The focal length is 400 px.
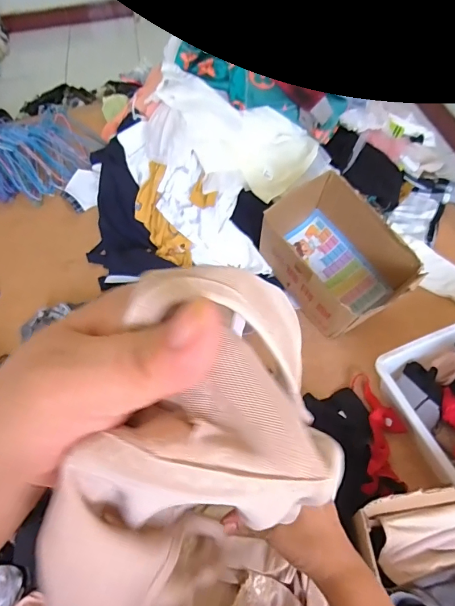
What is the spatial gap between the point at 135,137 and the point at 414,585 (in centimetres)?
118.9

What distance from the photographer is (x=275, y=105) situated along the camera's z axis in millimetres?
1038

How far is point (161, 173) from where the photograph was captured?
3.569 ft

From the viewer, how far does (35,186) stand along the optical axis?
4.312 ft

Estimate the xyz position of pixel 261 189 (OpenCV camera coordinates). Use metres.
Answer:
(0.090, -0.305, 1.082)

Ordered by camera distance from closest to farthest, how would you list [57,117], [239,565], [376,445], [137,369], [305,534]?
[137,369] < [305,534] < [239,565] < [376,445] < [57,117]

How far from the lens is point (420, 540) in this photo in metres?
0.653

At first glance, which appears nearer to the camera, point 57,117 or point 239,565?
point 239,565

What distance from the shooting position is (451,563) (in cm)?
64.7

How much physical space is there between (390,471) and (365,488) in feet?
0.277

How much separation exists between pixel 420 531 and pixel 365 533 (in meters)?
0.115

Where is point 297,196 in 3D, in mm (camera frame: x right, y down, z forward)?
(161, -243, 927)

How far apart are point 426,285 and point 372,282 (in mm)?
149

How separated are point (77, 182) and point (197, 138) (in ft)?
1.561

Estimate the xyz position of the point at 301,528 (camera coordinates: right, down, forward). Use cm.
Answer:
(6.6, 20.1, 36.1)

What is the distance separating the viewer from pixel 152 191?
1104mm

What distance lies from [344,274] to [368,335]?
163 mm

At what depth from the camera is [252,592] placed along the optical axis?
0.610 meters

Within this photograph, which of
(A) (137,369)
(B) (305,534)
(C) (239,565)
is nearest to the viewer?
(A) (137,369)

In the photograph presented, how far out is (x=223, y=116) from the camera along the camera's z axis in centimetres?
103.9

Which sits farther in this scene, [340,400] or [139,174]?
[139,174]

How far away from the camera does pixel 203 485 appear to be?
0.121m
